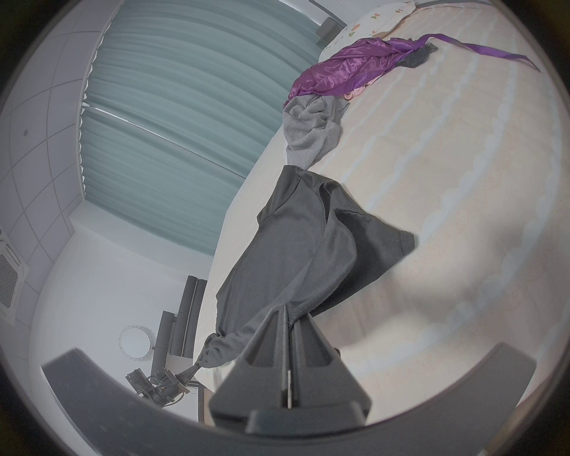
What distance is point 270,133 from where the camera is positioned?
1.373 meters

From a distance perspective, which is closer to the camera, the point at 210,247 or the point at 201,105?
the point at 201,105

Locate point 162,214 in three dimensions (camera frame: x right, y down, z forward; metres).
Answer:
(-1.760, -0.192, 1.864)

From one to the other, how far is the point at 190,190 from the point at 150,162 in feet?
1.979

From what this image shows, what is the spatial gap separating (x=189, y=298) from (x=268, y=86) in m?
2.729

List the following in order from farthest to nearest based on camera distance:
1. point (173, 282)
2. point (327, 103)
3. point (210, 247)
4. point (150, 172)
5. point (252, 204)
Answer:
point (210, 247) > point (173, 282) > point (150, 172) > point (252, 204) > point (327, 103)

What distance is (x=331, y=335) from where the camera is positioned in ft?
0.489

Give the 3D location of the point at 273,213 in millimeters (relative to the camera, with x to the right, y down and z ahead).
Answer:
(-27, -37, 390)

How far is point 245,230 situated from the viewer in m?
0.602

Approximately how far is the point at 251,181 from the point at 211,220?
1338 mm

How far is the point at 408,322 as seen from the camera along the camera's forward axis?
0.313 feet

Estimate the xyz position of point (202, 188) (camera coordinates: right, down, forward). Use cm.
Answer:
(-99.7, -47.9, 169.3)

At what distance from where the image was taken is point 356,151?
0.234m

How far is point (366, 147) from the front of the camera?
0.706ft

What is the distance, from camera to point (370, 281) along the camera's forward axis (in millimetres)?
140

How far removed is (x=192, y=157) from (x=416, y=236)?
1.894 metres

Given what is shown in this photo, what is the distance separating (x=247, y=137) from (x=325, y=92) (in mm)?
1296

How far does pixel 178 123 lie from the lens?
1.160 meters

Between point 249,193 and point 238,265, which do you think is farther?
point 249,193

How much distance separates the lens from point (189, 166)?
1.495 metres

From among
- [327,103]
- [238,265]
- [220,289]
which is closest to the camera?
[327,103]

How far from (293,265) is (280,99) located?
1540mm

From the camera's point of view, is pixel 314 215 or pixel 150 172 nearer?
pixel 314 215
